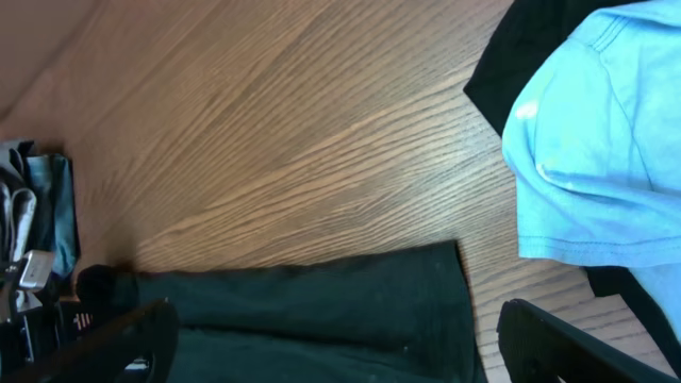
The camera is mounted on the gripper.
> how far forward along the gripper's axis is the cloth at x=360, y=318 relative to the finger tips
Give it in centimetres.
17.8 cm.
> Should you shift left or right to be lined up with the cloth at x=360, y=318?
Right.
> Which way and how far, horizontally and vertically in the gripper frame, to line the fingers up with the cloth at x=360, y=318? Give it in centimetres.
Right: 2.1 cm and down: 17.8 cm.
